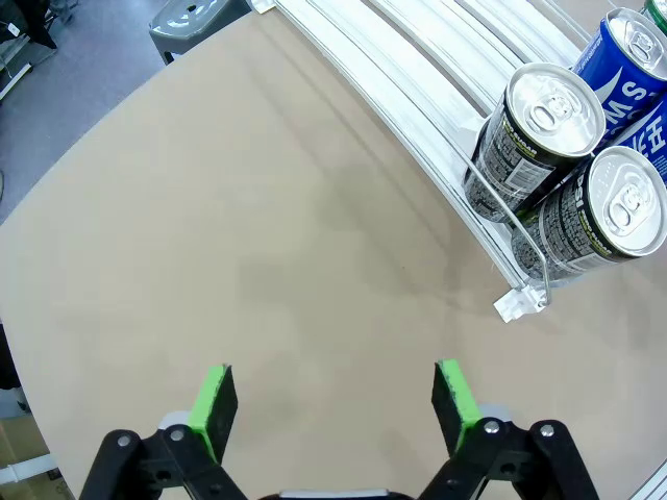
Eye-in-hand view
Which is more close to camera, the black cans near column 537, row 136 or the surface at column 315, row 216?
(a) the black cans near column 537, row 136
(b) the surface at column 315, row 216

(a)

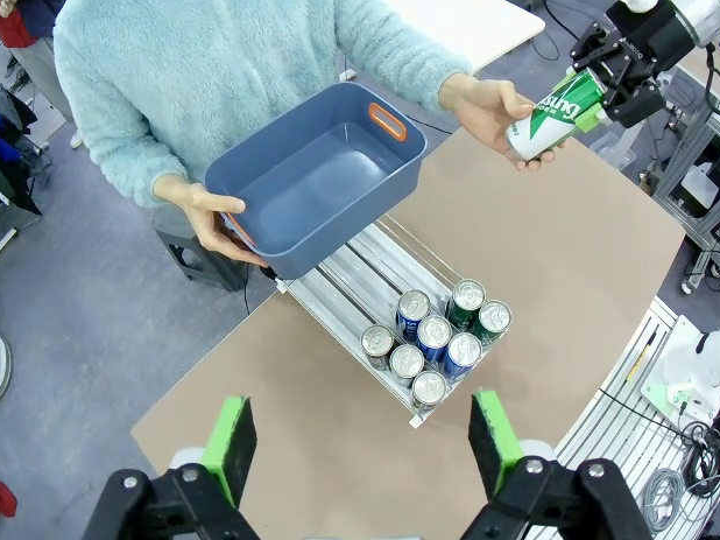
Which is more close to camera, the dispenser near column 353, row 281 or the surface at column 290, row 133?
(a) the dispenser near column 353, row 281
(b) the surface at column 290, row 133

(b)

